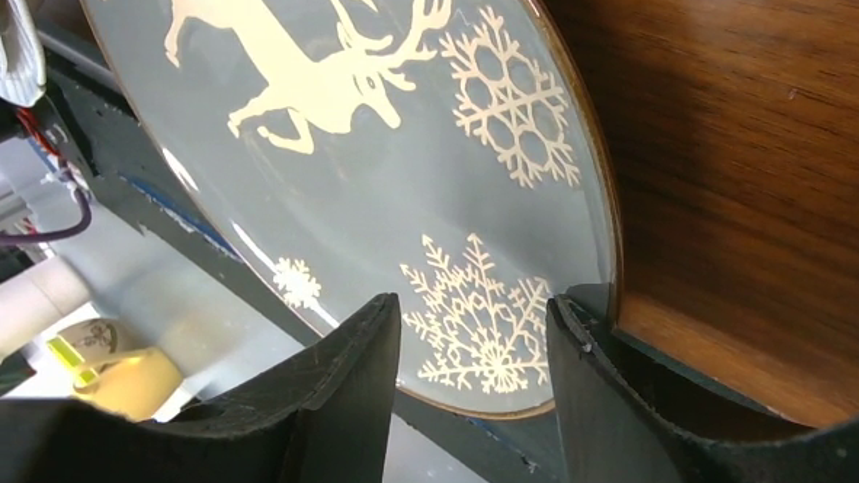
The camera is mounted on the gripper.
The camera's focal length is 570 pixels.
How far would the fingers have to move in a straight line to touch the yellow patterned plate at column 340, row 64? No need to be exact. 8 cm
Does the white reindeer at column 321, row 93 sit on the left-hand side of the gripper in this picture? yes
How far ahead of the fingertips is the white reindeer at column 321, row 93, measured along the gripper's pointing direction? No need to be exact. 6 cm
